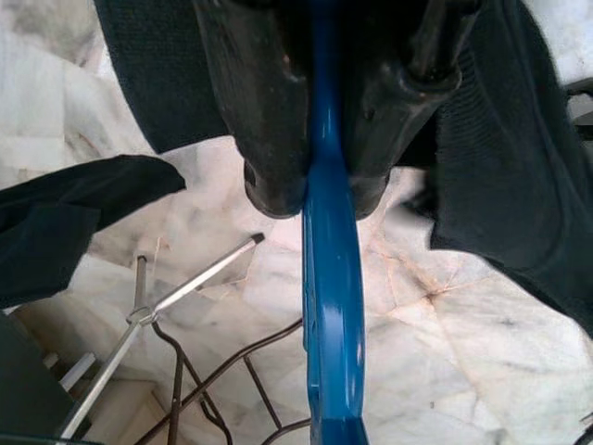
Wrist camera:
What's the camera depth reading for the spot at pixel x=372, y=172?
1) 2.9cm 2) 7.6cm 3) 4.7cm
2)
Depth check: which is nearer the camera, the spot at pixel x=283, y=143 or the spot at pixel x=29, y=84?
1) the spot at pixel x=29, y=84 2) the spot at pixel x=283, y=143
2)
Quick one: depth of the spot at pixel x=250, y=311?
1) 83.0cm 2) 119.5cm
2)
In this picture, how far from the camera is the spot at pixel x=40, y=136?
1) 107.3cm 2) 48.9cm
1)
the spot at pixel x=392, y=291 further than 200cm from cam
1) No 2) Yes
1)
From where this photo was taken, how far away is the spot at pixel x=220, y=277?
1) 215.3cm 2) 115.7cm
2)
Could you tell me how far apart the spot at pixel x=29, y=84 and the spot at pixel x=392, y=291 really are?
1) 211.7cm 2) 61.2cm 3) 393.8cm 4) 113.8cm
4)
